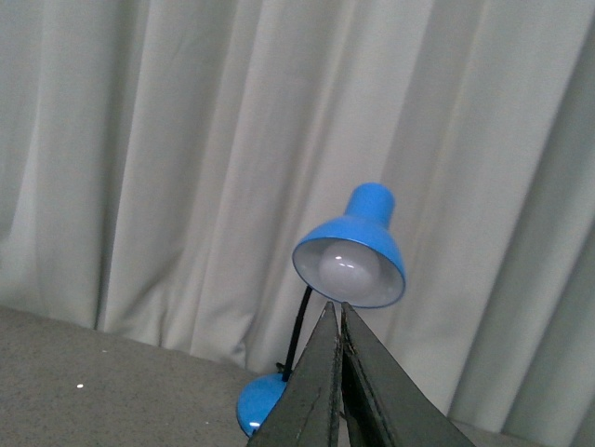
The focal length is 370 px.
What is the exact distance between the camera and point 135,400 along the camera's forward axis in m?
0.52

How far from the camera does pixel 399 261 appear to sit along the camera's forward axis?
0.36m

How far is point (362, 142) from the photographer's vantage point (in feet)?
1.71

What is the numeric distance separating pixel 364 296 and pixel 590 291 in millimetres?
396

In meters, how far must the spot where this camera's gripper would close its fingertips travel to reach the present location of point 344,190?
0.45

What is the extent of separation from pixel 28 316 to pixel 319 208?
21.49 inches

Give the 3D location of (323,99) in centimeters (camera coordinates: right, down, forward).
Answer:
(3.6, -18.3, 52.7)

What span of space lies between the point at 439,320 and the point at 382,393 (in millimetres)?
565

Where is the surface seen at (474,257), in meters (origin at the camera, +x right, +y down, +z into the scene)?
(0.262, 0.044, 0.545)

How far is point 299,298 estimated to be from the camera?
23.39 inches

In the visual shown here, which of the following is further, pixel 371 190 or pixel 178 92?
pixel 178 92

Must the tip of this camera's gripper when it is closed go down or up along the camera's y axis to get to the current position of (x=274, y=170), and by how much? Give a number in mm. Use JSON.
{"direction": "up", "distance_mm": 106}

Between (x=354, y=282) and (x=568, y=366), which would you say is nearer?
(x=354, y=282)

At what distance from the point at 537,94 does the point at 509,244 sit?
213 mm

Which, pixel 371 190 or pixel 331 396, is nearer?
pixel 331 396

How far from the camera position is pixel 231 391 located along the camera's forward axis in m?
0.58

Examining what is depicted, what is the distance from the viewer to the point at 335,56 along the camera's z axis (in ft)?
1.69

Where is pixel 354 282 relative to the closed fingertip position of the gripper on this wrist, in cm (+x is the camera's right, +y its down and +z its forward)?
(4.9, 3.2, 27.1)

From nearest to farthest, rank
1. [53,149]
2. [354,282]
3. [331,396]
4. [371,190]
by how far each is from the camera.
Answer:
[331,396] < [354,282] < [371,190] < [53,149]

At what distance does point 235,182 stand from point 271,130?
91 mm

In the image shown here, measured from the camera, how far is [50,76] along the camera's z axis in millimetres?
525

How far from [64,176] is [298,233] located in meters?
0.37

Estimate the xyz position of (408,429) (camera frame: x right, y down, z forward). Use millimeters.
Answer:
(18, 33, 61)

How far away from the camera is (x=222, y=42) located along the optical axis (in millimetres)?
531

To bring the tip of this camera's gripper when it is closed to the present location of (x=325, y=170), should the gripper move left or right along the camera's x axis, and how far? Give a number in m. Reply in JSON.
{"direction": "right", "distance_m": 0.033}

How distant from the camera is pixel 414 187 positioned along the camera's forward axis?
0.55 metres

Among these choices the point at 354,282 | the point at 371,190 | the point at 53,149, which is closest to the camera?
the point at 354,282
